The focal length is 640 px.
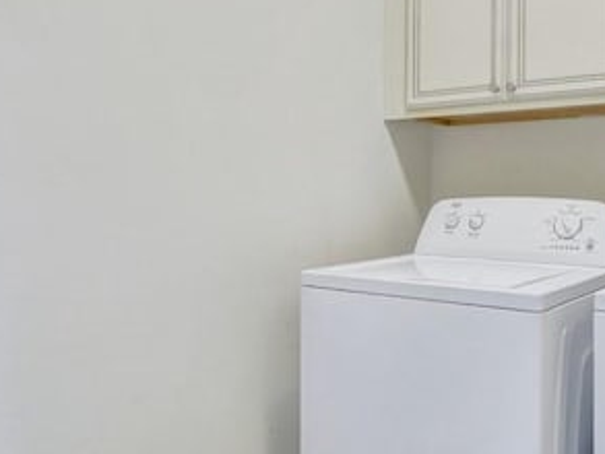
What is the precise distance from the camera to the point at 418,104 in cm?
206

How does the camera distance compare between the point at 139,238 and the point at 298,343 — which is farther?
the point at 298,343

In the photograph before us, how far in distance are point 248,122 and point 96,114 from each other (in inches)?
15.9

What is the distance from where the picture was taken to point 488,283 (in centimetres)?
138

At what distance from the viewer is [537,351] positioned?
1.22 meters

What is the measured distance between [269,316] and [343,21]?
3.04 feet

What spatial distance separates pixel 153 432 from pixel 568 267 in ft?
3.59

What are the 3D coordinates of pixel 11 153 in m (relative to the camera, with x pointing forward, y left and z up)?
(1.34, 0.54, 0.14)

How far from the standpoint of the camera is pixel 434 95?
2.01 metres

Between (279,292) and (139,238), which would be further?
(279,292)

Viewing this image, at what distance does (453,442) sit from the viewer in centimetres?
135

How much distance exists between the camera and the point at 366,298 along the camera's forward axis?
4.94 ft

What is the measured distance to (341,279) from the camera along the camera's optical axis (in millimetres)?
1567

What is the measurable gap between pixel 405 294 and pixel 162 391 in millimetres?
614

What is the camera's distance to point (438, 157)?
238cm

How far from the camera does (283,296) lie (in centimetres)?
185

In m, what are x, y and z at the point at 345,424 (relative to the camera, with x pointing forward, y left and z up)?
(1.56, -0.11, -0.47)

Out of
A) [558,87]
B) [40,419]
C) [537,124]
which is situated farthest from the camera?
[537,124]

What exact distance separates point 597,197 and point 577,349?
811mm

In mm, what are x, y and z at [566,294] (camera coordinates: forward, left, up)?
(1289, -562, -145)

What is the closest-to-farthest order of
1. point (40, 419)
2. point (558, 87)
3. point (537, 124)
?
1. point (40, 419)
2. point (558, 87)
3. point (537, 124)

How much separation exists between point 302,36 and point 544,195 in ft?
3.16
